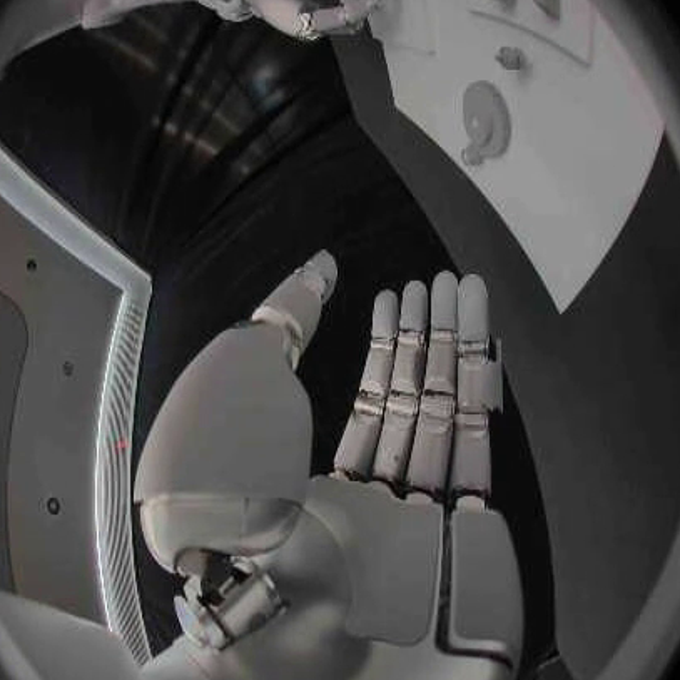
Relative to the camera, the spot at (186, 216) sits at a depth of 126.2cm.
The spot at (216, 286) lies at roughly 107.9cm from the camera.
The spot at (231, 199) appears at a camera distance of 126.1cm.
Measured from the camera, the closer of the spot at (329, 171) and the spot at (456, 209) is the spot at (456, 209).
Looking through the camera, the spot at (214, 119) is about 93.7cm away.
